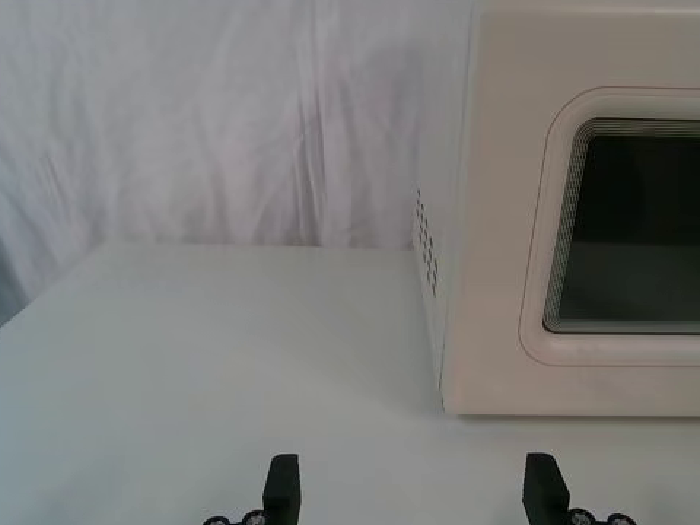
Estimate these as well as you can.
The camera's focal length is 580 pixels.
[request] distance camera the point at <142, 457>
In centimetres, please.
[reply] approx. 35.1cm
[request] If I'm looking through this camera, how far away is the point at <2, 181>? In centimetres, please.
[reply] approx. 70.9cm
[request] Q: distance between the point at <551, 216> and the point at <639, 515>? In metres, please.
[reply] approx. 0.169m
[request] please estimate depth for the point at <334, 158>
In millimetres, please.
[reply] approx. 669mm
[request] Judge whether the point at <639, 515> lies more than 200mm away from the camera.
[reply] yep
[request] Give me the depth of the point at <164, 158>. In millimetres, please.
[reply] approx. 685mm
